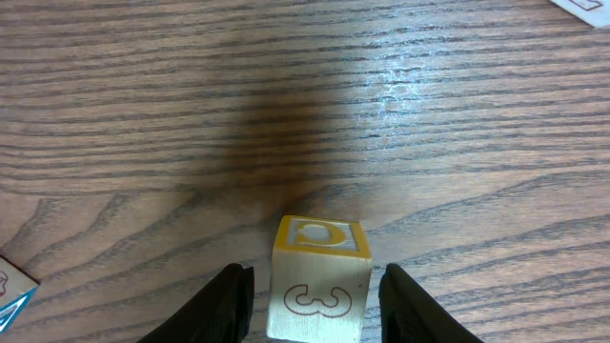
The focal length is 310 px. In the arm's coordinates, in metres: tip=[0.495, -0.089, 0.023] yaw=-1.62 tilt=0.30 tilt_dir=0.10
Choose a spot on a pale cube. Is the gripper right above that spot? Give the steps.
Pale cube: pixel (320, 241)
Spot straight below the gripper: (303, 281)
Offset right in the image: about 0.004 m
Offset up in the image: about 0.011 m
Image right, in the arm's axes = (cos(yaw), sin(yaw)) = (cos(-1.62), sin(-1.62)) = (-0.049, -0.999)
Image up, in the arm's axes = (-sin(yaw), cos(yaw)) = (0.999, -0.049)
Move = offset right * image right + offset up * image up = 0.004 * (-0.049, -0.999) + 0.011 * (0.999, -0.049) = (0.011, -0.005) m
New position = tip + move = (0.495, -0.089) + (0.011, -0.005) = (0.506, -0.094) m
Length of the move = sqrt(0.011^2 + (-0.005)^2) = 0.012 m
Lined up (within 0.02 m)? 0.012 < 0.02, so yes
